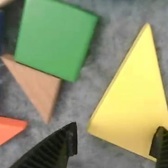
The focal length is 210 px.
- Which is farther out, the yellow triangle near 135,97 or the green square near 55,35?
1) the green square
2) the yellow triangle
- 2
- Before I do anything, I need to know how wide the green square near 55,35 is.
1) 3.7 centimeters
2) 7.1 centimeters
3) 1.9 centimeters
4) 1.0 centimeters
- 1
